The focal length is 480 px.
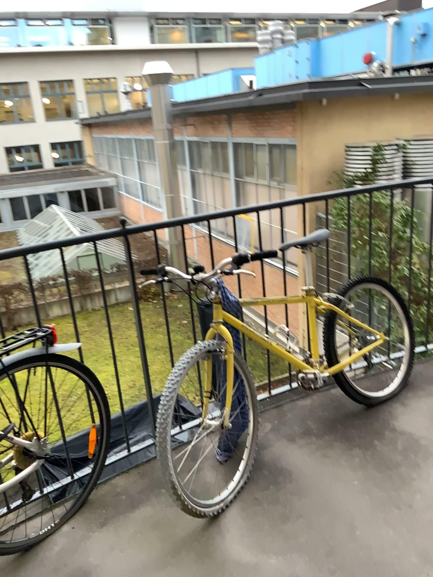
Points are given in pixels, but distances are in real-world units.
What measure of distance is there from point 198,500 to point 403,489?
77cm

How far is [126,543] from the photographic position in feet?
5.49

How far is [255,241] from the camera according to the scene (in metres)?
2.27

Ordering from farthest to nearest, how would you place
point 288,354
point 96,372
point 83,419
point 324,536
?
point 288,354 → point 96,372 → point 83,419 → point 324,536

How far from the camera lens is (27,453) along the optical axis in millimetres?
1691

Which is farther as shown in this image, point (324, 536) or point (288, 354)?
point (288, 354)

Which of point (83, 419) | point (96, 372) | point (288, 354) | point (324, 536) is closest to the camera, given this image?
point (324, 536)

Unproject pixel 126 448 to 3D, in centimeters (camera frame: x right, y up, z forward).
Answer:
(-38, -70, 202)

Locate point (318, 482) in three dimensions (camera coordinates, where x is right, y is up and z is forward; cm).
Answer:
(40, -78, 187)

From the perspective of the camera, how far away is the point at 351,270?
241cm

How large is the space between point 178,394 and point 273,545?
861 millimetres

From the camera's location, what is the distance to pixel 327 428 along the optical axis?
217 cm

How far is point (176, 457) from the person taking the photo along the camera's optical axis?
76.4 inches

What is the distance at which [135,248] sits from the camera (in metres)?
1.94

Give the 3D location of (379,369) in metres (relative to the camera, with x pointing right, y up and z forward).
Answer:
(0.87, -0.47, 2.56)

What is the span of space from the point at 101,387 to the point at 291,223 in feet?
3.72

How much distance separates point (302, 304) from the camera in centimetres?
220

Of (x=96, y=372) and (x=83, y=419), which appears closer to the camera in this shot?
(x=83, y=419)

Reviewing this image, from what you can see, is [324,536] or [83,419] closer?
[324,536]

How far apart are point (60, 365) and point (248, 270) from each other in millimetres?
849

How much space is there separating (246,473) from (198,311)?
68 centimetres

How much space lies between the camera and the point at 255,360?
7.02 feet

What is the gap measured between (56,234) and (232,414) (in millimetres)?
1036
